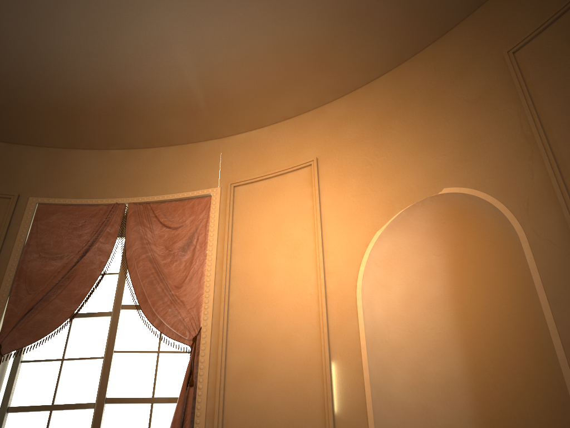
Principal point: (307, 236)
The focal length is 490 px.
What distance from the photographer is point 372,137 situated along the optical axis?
326cm

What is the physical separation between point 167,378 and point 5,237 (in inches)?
61.2

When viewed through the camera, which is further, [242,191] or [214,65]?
[242,191]

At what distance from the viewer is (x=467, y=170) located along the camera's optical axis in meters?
2.68

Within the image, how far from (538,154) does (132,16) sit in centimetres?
245

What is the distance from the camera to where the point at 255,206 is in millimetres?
3466

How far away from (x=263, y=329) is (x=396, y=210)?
1.06m

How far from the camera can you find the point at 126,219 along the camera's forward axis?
12.0ft

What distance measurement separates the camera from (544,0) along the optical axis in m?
2.65

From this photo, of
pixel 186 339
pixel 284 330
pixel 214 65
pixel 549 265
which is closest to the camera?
pixel 549 265

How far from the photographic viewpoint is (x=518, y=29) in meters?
2.74

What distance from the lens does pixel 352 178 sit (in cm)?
320

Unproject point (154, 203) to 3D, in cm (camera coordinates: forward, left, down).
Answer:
(371, 115, -25)

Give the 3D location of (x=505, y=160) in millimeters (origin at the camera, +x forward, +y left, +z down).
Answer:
(2523, -1012, -388)

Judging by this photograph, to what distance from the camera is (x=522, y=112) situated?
2.54m

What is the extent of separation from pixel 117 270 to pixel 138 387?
94 centimetres

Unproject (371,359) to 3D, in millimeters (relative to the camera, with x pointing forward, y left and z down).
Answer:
(2618, -338, 651)

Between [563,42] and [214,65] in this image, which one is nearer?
[563,42]

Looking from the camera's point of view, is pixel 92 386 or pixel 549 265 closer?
pixel 549 265

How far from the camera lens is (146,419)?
3.01 m

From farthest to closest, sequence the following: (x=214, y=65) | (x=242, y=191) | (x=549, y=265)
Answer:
(x=242, y=191)
(x=214, y=65)
(x=549, y=265)

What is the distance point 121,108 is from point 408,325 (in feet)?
8.35

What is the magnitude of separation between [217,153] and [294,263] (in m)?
1.27
